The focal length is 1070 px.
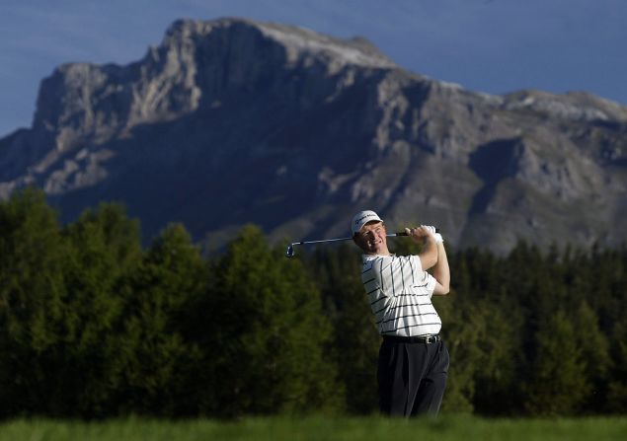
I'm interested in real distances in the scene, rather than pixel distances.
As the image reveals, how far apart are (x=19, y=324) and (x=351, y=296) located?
22.0 m

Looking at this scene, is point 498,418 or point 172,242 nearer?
point 498,418

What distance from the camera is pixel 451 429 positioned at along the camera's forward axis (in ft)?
31.8

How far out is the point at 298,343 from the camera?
65.6 m

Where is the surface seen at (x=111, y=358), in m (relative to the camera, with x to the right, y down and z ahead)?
(-11.91, 8.13, 63.12)

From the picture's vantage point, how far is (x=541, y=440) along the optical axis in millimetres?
8891

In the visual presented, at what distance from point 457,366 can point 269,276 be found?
17.5 m

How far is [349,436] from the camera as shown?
8.94 metres

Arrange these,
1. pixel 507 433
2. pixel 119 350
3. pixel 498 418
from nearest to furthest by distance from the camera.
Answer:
1. pixel 507 433
2. pixel 498 418
3. pixel 119 350

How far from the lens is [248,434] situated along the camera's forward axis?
9.15 meters

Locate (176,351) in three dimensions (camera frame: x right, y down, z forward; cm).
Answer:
(-811, 776, 6341)

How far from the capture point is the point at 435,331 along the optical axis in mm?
13578

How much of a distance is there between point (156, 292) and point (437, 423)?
5635 cm

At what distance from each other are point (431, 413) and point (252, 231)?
58.5 meters

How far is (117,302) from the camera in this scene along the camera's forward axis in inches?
2611

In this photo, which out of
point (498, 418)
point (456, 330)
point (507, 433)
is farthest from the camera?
point (456, 330)

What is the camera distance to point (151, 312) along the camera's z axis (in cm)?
6538

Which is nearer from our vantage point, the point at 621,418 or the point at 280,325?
the point at 621,418

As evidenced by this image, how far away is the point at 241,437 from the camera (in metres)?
8.95

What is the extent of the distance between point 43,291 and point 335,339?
21.1 m

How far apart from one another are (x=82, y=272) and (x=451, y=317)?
26.0 metres

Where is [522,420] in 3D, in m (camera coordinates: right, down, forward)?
(2.26, 2.16, 11.59)

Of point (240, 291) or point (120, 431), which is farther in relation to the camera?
point (240, 291)
